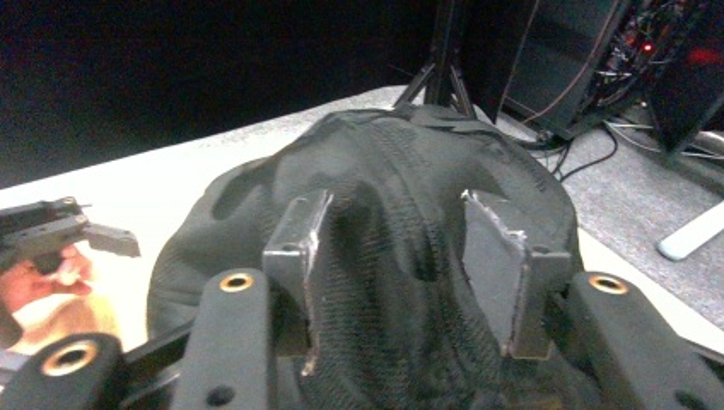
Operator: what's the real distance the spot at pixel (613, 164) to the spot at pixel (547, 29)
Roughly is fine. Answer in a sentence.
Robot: The spot at pixel (547, 29) lies at a distance from the spot at pixel (613, 164) of about 63 centimetres.
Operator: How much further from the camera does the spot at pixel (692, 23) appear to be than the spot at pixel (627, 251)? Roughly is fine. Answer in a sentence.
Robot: The camera's distance to the spot at pixel (692, 23) is greater than its distance to the spot at pixel (627, 251) by 23 centimetres.
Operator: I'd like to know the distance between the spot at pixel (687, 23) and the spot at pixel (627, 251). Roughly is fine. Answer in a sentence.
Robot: A straight line from the spot at pixel (687, 23) to the spot at pixel (627, 251) would be 99 centimetres long.
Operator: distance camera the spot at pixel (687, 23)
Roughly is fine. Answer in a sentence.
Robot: Measured from the camera, the spot at pixel (687, 23) is 145 centimetres away.
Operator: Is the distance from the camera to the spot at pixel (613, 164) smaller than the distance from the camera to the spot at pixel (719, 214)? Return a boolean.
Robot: False
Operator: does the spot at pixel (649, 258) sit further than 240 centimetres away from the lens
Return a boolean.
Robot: False
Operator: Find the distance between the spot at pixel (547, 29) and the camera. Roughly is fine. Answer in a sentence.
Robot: Looking through the camera, the spot at pixel (547, 29) is about 133 centimetres away.
